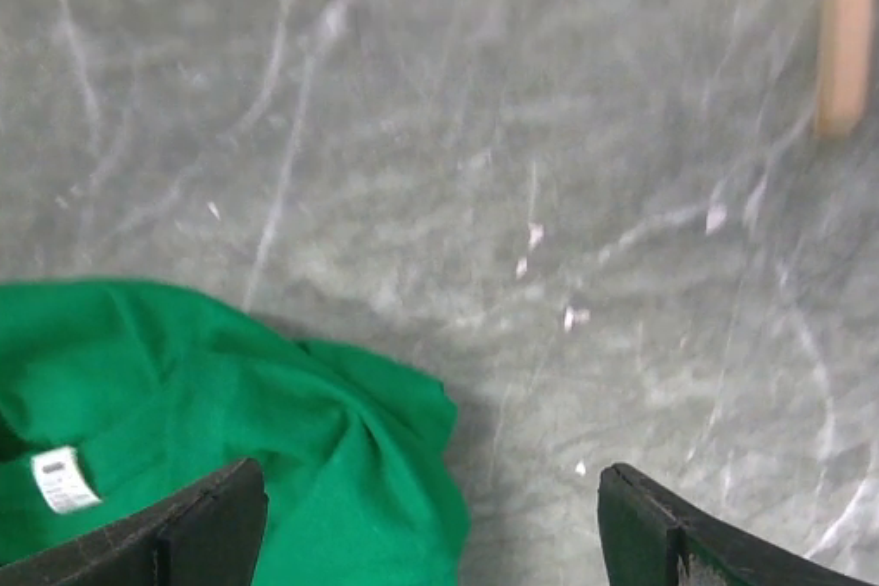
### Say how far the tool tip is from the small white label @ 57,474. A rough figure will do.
245 millimetres

